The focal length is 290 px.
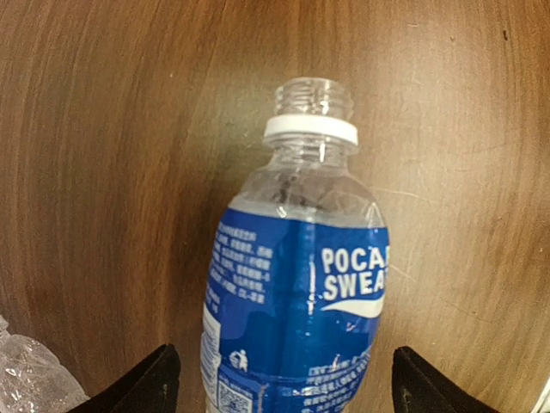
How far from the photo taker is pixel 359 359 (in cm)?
7.9

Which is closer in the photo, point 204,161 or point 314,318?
point 314,318

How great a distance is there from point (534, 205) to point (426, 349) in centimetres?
11.1

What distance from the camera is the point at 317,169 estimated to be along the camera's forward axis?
8.5 cm

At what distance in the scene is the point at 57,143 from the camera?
0.12m

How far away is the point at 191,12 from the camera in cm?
11.7

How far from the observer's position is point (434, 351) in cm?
14.1

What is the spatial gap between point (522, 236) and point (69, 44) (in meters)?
0.29

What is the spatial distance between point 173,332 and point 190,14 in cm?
16.4

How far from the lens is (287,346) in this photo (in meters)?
0.07

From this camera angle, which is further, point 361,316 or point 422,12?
point 422,12

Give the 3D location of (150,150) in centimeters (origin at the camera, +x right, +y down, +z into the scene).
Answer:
(-6.2, -3.1, 12.5)

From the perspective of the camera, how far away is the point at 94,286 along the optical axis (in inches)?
5.22

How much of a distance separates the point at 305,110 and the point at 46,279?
17.1 cm

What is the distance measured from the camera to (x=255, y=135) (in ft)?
0.41

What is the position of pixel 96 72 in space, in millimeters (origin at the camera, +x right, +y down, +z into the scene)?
(-99, -76, 119)

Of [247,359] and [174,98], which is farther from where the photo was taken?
[174,98]

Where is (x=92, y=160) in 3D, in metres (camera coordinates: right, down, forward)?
(-0.097, -0.028, 0.125)

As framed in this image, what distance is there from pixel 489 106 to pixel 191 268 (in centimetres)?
18.1

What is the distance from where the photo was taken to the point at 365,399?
0.14 m

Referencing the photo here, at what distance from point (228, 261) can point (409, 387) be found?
7.1cm
